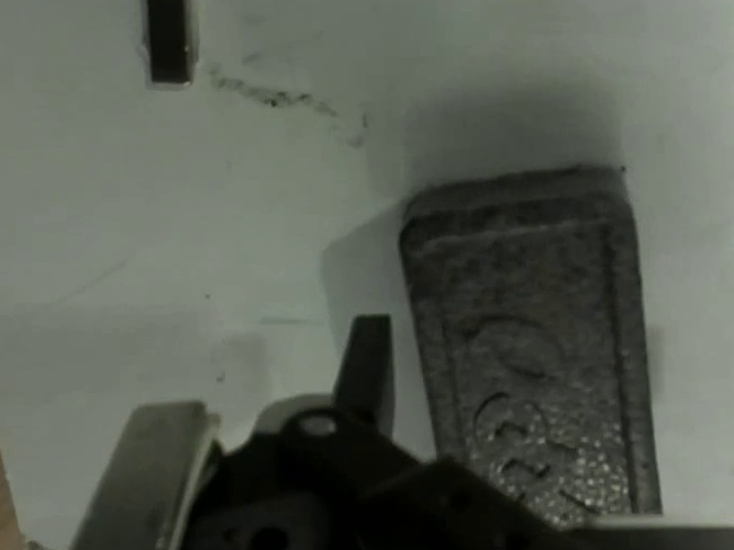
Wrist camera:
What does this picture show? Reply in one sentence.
It shows a close view from a gripper of a dark grey oblong block with raised markings resting on a pale surface.
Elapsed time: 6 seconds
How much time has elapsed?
6 seconds
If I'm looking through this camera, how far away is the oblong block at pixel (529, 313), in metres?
0.177 metres
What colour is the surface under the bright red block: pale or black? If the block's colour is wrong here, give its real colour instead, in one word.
Grey
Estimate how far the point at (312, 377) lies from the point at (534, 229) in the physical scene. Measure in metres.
0.077 metres
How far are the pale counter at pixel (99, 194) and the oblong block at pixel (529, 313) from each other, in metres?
0.115 metres
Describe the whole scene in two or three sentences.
A dark, rough-textured oblong block with raised markings lies on a pale, scuffed surface, to the right of the view. Gripper parts reach in from the bottom edge, and part of a narrow dark object shows at the top left. The lighting is dim and casts soft shadows.
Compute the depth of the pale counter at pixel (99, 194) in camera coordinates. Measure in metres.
0.216 metres
